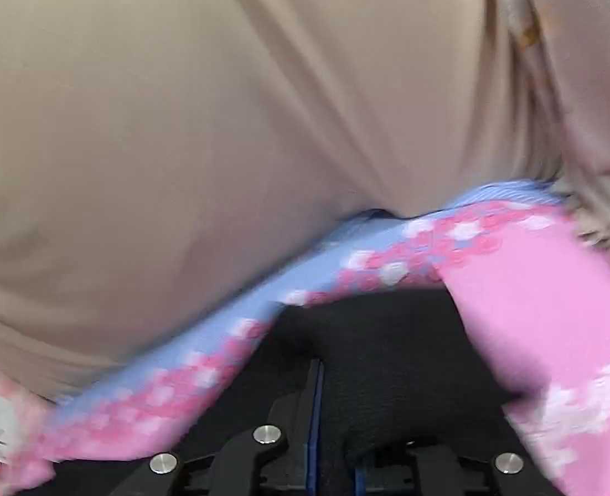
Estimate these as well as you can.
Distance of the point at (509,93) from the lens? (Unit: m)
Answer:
0.370
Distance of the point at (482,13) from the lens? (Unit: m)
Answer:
0.320
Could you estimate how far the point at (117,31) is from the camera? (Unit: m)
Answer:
0.304
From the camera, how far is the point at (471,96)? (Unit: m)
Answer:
0.375
